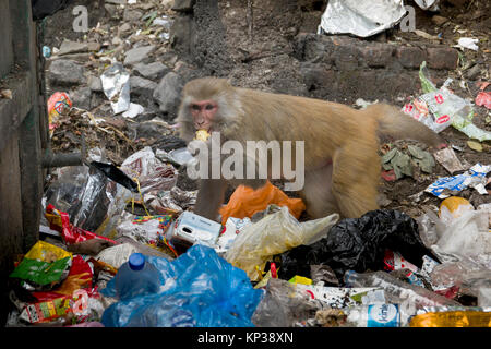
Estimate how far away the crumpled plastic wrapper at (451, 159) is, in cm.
532.8
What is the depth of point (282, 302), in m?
2.635
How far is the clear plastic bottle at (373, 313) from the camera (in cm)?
248.0
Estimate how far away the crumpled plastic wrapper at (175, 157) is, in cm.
553.5
